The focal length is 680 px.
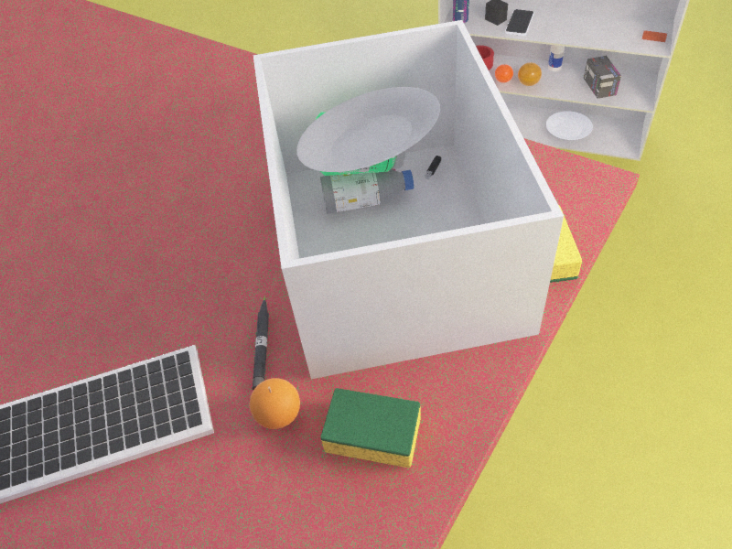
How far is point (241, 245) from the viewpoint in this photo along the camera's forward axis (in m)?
1.025

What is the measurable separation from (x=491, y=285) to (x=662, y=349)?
134.3 cm

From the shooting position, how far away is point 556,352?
76.38 inches

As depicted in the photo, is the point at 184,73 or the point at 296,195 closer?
the point at 296,195

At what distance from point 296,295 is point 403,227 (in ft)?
1.072

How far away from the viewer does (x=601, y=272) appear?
83.09 inches

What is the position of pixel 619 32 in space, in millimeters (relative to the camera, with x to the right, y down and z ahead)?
(817, -779, 2191)

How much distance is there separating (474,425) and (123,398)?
1.424 ft

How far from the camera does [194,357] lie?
34.89 inches

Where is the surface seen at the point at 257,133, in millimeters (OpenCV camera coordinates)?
(-190, -248, 1193)

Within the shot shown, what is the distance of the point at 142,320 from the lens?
0.949 m

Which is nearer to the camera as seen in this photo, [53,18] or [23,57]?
[23,57]

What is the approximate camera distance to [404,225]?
1.021 metres

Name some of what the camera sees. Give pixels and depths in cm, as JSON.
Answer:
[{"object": "marker", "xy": [261, 345], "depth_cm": 88.9}, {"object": "keyboard", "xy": [102, 422], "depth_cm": 83.2}, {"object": "sponge", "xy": [371, 427], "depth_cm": 77.8}, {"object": "plate", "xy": [368, 129], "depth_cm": 91.1}]

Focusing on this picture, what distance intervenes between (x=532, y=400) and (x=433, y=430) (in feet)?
3.662

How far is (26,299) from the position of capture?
0.989 m

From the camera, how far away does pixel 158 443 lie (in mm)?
812
